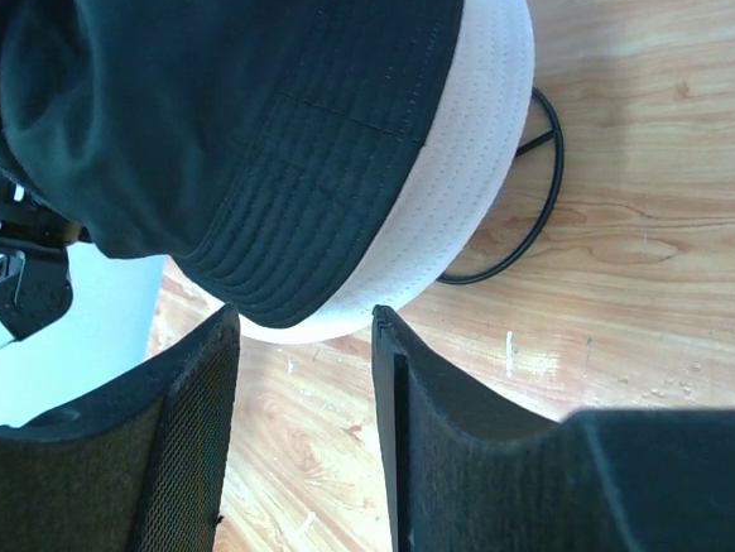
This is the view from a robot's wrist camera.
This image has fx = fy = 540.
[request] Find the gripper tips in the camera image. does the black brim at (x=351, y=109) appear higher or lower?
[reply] higher
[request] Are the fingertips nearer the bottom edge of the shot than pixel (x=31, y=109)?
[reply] yes
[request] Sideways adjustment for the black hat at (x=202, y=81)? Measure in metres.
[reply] 0.038 m left
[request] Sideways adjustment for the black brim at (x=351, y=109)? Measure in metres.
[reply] 0.013 m right
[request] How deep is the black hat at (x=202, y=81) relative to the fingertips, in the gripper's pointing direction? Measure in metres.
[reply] 0.082 m
